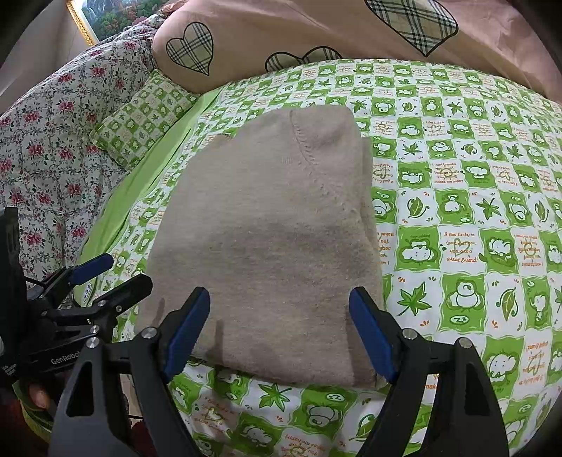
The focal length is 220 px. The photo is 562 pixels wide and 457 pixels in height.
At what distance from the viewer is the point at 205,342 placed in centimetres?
13.8

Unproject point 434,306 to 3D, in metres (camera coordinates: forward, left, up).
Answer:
(0.118, -0.111, -0.053)

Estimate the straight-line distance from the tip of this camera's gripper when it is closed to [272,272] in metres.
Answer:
0.020

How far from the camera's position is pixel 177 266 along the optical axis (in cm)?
17.4

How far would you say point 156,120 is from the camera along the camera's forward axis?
0.537 m

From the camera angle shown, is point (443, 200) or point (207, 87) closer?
point (443, 200)

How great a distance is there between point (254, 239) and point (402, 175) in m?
0.175

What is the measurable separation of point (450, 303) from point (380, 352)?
92mm

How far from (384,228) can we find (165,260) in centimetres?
20.5

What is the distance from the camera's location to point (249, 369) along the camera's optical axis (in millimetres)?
123

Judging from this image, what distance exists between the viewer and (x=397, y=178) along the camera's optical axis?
0.207 metres

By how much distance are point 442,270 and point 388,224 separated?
69mm

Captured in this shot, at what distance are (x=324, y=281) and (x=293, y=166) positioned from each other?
0.342 ft

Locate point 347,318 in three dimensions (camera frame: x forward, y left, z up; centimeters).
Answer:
(11.9, -4.2, -5.2)

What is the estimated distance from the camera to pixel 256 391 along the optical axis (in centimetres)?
13.5

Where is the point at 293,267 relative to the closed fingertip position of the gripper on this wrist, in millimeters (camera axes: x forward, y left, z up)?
(15, -9, 13)

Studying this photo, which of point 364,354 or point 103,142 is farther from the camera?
point 103,142

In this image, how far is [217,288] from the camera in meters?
0.155

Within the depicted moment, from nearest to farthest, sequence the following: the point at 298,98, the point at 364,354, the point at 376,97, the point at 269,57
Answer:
the point at 364,354 → the point at 376,97 → the point at 298,98 → the point at 269,57

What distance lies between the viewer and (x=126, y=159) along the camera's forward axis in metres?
0.522

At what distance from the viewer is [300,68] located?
0.390 metres

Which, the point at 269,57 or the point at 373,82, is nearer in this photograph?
the point at 373,82

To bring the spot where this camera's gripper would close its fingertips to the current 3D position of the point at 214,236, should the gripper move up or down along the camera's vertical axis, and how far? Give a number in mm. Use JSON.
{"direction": "up", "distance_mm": 33}

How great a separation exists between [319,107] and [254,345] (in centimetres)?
24.7

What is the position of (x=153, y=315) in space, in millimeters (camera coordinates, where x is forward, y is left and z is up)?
(169, 118, -78)

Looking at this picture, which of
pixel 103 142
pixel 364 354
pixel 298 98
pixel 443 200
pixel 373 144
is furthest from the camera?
pixel 103 142

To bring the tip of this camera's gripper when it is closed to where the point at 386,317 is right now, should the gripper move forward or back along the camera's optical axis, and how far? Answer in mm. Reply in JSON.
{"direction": "back", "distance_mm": 47}
